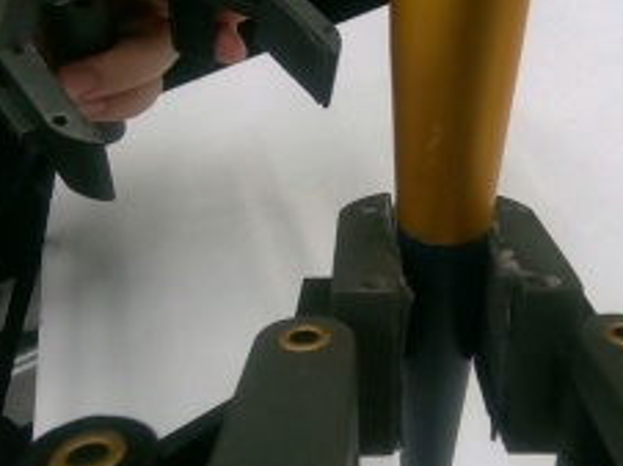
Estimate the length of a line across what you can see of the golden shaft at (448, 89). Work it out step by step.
Actual span ≈ 1.5 cm
Opposite edges: (395, 89), (514, 89)
Apparent span = 514 - 395 = 119 px
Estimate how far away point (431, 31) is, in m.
0.069
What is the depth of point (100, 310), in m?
0.310
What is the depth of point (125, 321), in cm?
30.0
